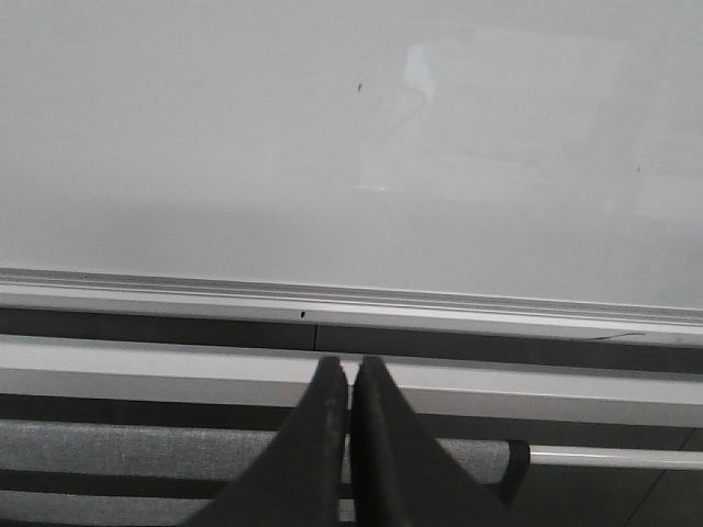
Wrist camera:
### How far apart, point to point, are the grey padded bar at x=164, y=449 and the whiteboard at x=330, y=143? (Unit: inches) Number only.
6.7

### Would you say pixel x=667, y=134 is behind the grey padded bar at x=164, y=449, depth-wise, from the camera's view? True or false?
False.

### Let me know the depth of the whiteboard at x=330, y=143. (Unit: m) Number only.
0.231

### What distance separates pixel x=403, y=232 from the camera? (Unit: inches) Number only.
10.1

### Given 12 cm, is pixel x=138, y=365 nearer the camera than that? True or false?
False.

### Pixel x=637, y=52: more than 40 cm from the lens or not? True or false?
False.

